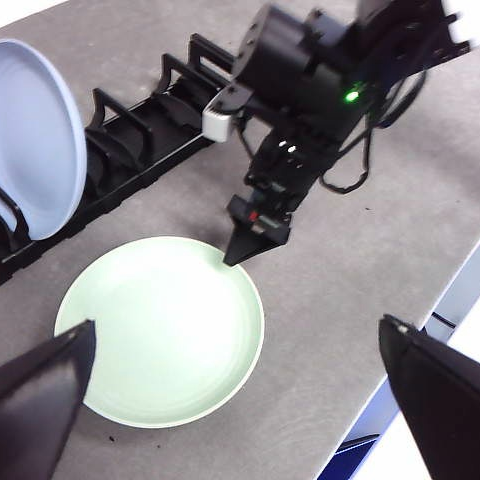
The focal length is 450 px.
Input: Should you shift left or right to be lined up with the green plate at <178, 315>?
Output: Left.
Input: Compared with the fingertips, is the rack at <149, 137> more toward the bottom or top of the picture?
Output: Top.
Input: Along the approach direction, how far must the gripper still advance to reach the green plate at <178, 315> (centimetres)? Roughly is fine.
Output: 30 cm.
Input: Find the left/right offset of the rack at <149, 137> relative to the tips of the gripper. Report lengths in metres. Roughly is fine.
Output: Left: 0.10 m.
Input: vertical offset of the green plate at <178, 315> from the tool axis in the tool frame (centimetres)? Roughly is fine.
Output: Down: 17 cm.
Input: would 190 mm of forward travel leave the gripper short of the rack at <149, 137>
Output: Yes.
